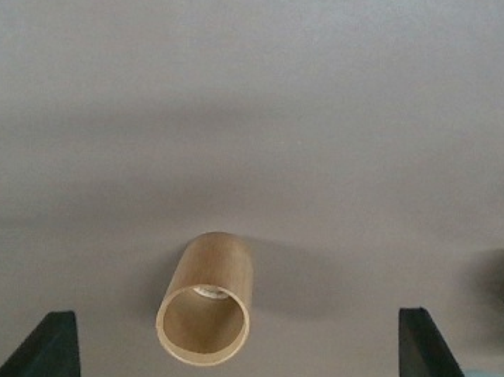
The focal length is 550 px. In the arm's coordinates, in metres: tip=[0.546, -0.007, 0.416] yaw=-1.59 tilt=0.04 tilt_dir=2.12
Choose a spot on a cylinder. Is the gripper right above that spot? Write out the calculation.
Cylinder: at (206, 305)
Where the gripper would land: (276, 120)
Gap right in the image ≈ -0.075 m
Gap up in the image ≈ -0.188 m
Image right, in the arm's axes = (cos(yaw), sin(yaw)) = (cos(-1.59), sin(-1.59)) = (-0.019, -1.000)
Image up, in the arm's axes = (-sin(yaw), cos(yaw)) = (1.000, -0.019)
Move = gap right · image right + gap up · image up = -0.075 · (-0.019, -1.000) + (-0.188) · (1.000, -0.019) = (-0.187, 0.079) m
Target = tip + move = (0.546, -0.007) + (-0.187, 0.079) = (0.359, 0.072) m
Distance to move = √((-0.187)² + 0.079²) = 0.203 m
Lined up (within 0.02 m)? 0.203 ≥ 0.02, so no
